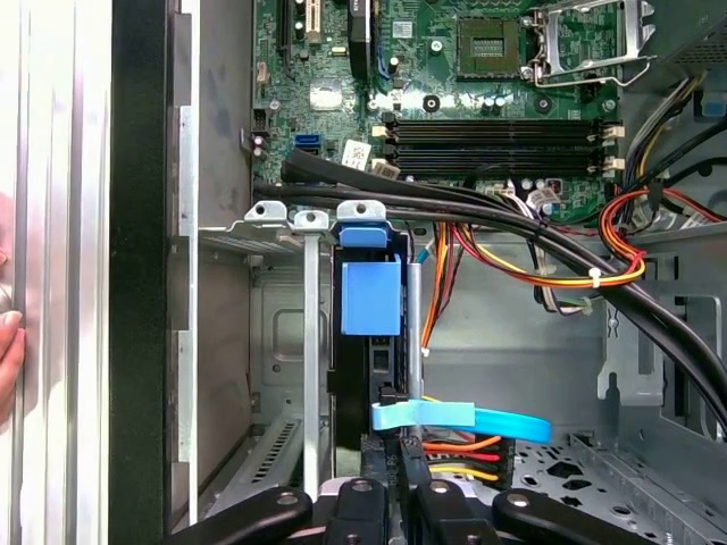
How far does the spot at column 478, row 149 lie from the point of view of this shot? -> approx. 30 cm
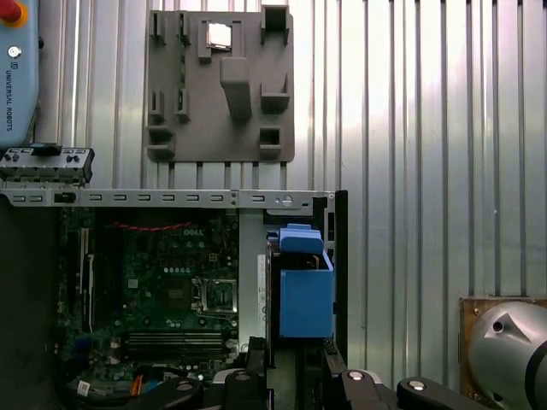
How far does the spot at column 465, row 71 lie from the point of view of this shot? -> approx. 50 cm
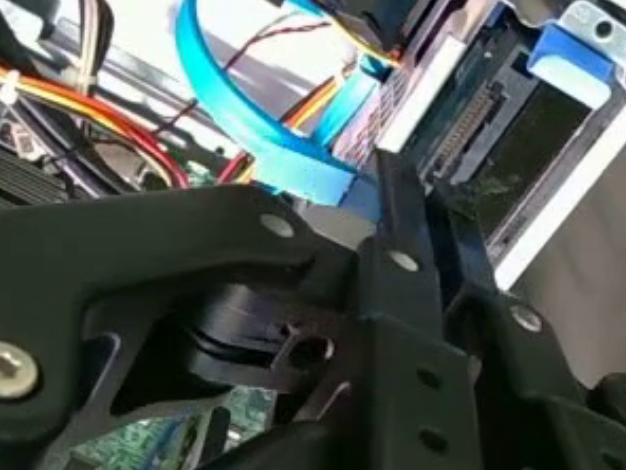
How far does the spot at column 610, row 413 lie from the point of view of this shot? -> approx. 11 cm
